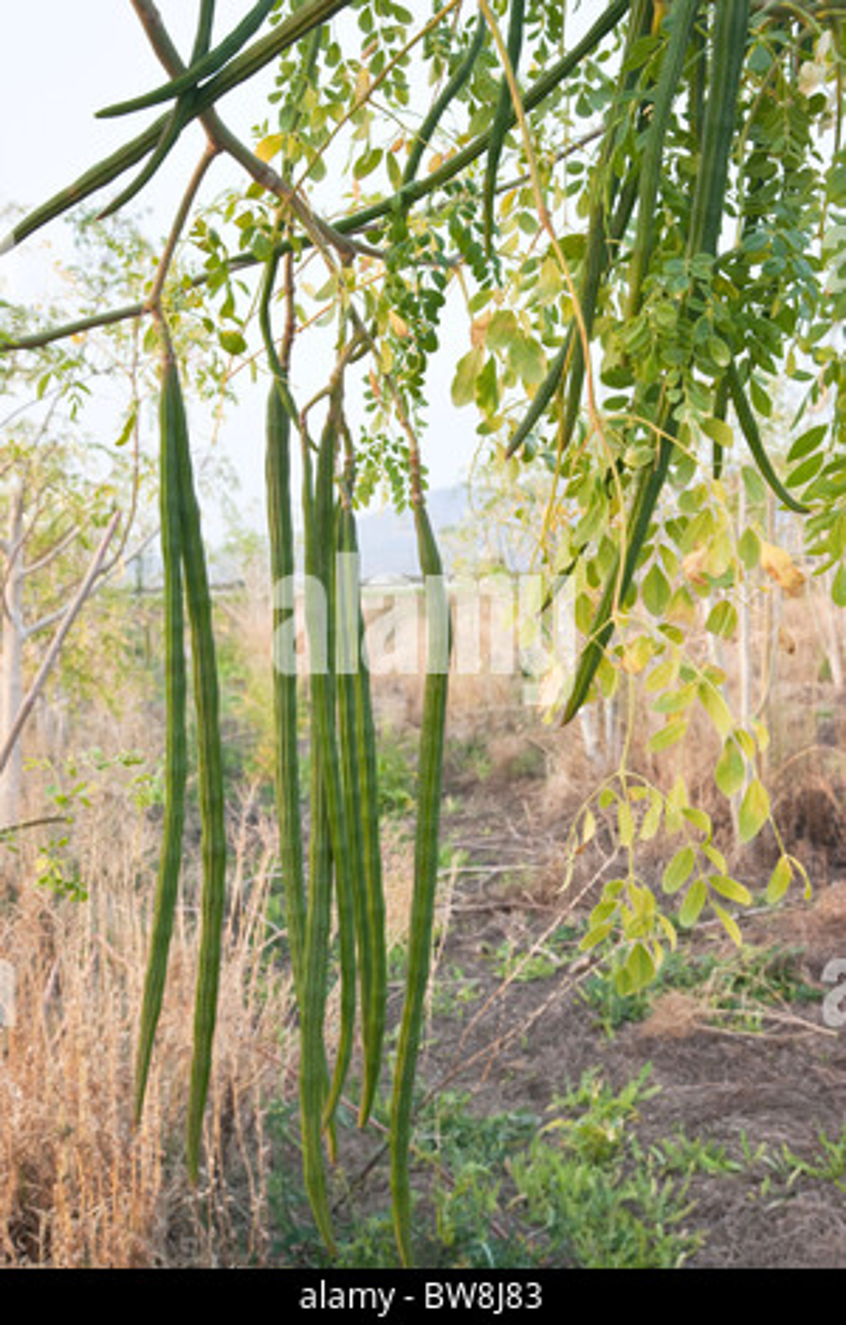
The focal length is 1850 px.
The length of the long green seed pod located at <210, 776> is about 0.44 meters.
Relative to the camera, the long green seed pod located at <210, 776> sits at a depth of 1.00 meters.
